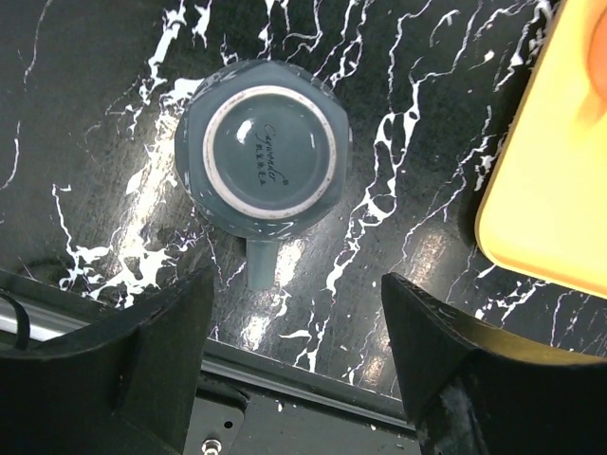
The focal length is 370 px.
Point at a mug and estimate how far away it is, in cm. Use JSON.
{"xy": [264, 133], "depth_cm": 12.8}
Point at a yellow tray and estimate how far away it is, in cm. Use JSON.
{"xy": [542, 212], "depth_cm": 27.6}
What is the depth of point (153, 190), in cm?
23.3
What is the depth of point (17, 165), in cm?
21.8
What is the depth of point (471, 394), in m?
0.070
